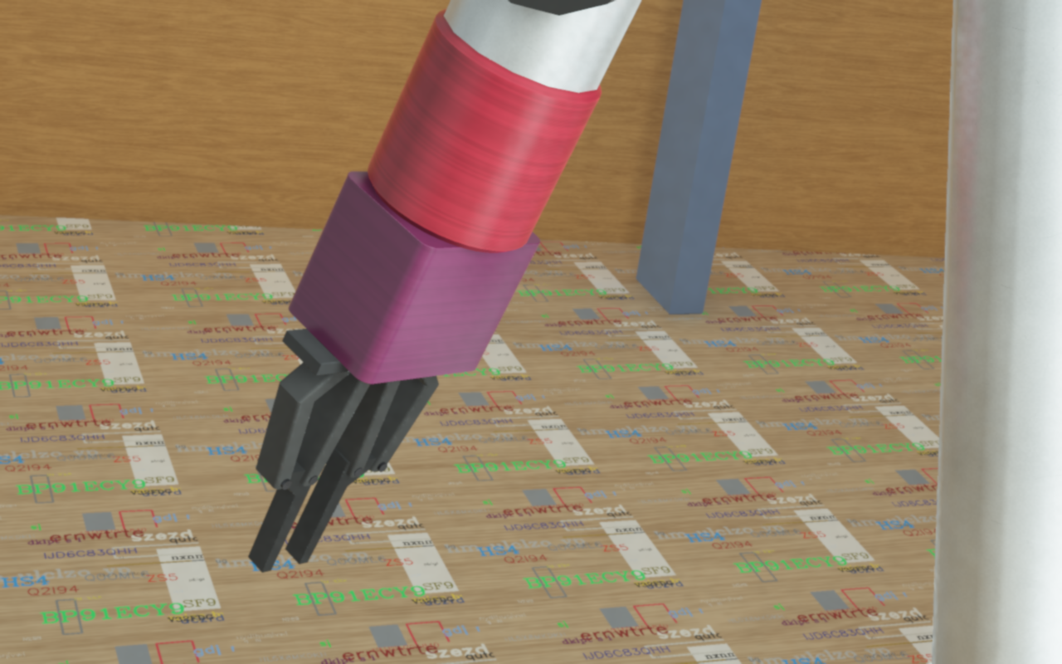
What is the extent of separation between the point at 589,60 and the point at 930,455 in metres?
2.866

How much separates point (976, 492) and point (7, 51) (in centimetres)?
339.2

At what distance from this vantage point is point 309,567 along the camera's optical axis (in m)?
2.789

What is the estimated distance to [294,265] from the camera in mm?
3843

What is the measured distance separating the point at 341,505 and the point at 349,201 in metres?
2.295

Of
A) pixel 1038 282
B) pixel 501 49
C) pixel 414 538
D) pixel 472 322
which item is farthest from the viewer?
pixel 414 538

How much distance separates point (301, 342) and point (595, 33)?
0.167m

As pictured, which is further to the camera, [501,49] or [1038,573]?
[501,49]

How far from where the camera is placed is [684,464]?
3.261 meters

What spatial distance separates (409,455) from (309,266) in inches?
96.16

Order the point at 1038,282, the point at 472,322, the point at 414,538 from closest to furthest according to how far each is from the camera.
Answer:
the point at 1038,282 < the point at 472,322 < the point at 414,538

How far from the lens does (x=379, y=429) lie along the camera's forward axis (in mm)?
776

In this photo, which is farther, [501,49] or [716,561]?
[716,561]

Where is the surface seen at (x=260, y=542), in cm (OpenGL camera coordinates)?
(-11.5, -8.9, -78.6)

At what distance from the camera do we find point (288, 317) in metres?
3.602

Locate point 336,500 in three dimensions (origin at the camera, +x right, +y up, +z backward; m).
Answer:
(-0.083, -0.072, -0.793)

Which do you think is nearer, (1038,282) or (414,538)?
(1038,282)

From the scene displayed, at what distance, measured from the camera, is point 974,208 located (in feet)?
1.953

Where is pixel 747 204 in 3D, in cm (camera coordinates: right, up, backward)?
(49.4, 29.1, -424.4)

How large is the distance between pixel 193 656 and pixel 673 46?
199.5 centimetres

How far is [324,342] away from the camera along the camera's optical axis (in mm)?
724

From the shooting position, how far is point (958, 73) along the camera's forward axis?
591 mm

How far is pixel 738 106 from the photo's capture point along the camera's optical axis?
3.708 m
